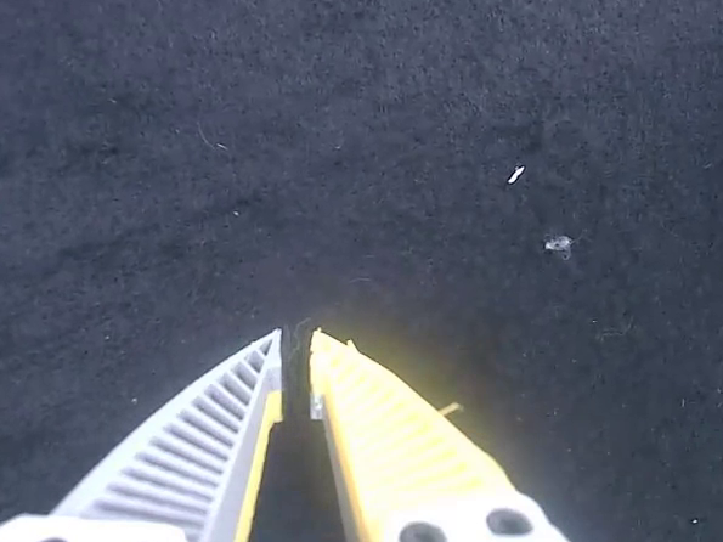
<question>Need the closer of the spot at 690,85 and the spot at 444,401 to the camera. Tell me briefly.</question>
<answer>It's the spot at 444,401.</answer>
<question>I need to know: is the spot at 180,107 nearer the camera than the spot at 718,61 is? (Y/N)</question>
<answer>Y</answer>
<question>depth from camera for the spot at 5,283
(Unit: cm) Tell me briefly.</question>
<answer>13.5cm.</answer>
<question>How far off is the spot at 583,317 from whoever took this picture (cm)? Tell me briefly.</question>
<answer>19.4cm from the camera.</answer>
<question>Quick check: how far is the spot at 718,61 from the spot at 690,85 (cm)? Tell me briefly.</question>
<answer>My estimate is 1.9cm.</answer>
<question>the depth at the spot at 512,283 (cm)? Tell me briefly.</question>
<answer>18.4cm, roughly.</answer>
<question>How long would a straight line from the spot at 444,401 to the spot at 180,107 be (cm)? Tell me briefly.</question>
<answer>They're about 11.7cm apart.</answer>
